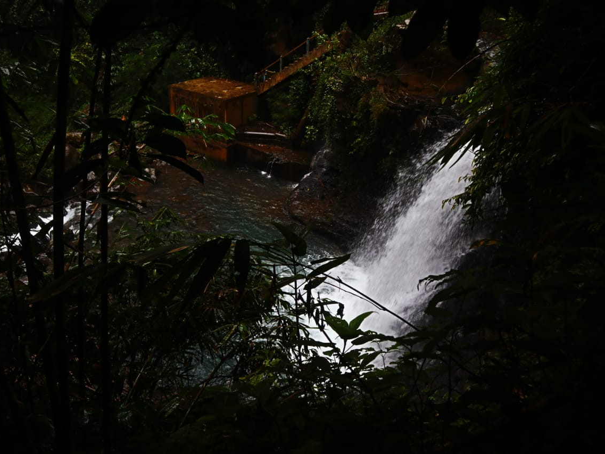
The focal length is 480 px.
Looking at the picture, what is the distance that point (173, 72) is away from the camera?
13.5 metres

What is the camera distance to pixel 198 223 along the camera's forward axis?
8.65 metres

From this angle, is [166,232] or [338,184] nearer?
[166,232]

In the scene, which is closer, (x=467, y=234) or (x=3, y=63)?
(x=3, y=63)

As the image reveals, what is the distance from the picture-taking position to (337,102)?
8.81 metres

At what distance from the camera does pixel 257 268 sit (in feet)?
5.57

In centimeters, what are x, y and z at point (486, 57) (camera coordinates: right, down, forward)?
(260, -240, 686)

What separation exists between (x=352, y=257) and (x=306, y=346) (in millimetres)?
6535

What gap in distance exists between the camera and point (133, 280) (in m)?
2.74

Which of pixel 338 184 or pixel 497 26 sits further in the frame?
pixel 338 184

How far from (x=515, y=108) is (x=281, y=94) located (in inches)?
416

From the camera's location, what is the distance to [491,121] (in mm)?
2460

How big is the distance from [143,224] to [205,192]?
6.43 metres

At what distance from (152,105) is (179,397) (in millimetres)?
1590

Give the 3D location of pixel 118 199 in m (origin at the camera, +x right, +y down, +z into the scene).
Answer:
(-0.50, -0.08, 1.31)

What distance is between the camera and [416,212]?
7.27 metres

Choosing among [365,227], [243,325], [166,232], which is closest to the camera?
[243,325]

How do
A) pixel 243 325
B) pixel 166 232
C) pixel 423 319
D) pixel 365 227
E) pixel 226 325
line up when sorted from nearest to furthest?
pixel 226 325 < pixel 243 325 < pixel 166 232 < pixel 423 319 < pixel 365 227

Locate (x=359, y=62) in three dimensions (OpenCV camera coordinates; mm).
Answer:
(1035, -2964, 8742)

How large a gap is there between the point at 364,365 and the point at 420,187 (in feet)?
21.2

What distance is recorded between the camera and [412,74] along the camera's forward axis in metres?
8.76

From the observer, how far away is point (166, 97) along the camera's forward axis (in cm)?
1397

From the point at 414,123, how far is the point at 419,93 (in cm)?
73
